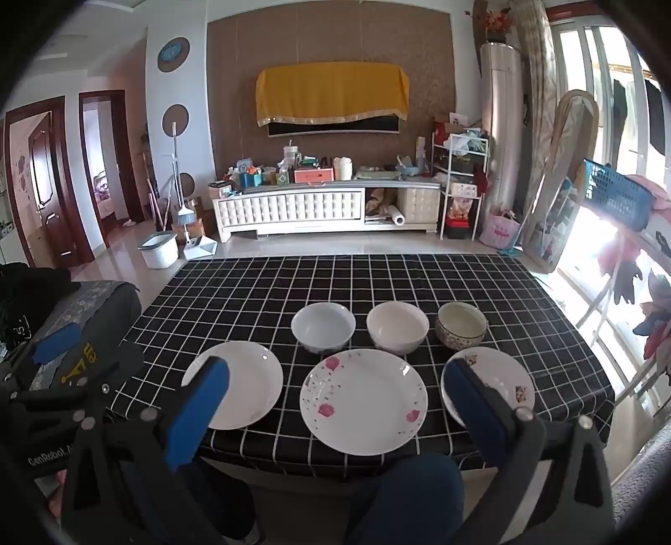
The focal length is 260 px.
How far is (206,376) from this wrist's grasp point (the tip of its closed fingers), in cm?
6.7

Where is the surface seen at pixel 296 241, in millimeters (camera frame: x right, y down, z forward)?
(-301, -326, 1887)

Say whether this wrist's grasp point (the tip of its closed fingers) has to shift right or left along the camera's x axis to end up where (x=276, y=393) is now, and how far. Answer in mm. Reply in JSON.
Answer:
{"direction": "left", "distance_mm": 94}

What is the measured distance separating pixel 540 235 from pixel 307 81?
2283 mm

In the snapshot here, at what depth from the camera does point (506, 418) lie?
66mm

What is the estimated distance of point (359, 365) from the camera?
16.32 inches

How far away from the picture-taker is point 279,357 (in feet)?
1.487

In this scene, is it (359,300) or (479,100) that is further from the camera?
(479,100)

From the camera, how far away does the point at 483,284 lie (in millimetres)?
622

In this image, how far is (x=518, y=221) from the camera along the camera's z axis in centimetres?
165.9

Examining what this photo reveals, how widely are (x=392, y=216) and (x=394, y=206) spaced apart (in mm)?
178

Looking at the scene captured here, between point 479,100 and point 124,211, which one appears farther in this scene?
point 124,211

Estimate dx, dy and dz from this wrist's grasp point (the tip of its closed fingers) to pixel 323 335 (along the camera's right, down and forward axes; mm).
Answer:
(-26, 59, 349)

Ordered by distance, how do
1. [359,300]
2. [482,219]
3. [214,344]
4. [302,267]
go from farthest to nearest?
[482,219] → [302,267] → [359,300] → [214,344]

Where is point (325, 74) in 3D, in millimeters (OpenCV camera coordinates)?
(-86, -1610, 1471)

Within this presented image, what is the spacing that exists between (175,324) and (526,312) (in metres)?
0.866

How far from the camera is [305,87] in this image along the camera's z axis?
152.7 cm

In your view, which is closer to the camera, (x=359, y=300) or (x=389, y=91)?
(x=359, y=300)

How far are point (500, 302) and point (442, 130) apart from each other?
1.639 meters

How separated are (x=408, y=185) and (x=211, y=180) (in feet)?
5.530

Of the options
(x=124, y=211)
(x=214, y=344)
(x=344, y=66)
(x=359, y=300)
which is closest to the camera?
(x=214, y=344)

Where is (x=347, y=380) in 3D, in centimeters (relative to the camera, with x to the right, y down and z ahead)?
(1.7, 15.7, 40.2)

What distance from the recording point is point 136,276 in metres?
1.594

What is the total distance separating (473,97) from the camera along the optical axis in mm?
1513

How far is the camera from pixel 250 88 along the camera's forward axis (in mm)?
1553

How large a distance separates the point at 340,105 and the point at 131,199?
10.503 ft

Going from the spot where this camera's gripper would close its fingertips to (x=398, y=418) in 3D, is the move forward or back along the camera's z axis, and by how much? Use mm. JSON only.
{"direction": "forward", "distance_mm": 207}
